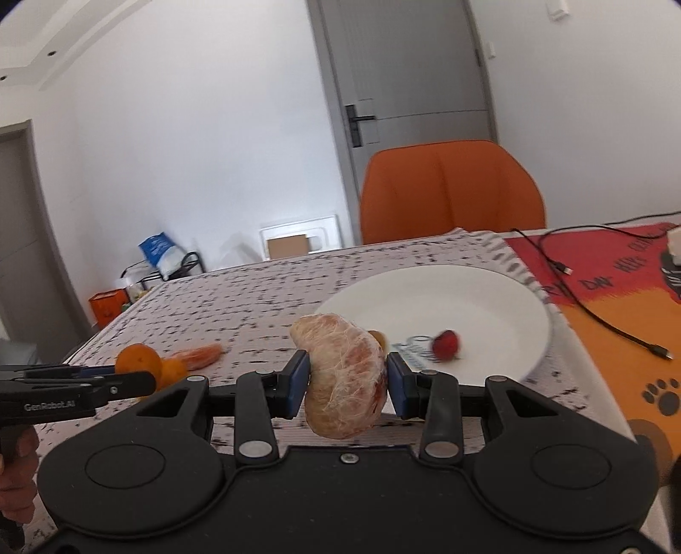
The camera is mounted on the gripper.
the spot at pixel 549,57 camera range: 73 centimeters
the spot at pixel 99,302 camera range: 196 centimeters
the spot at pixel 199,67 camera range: 141 centimeters
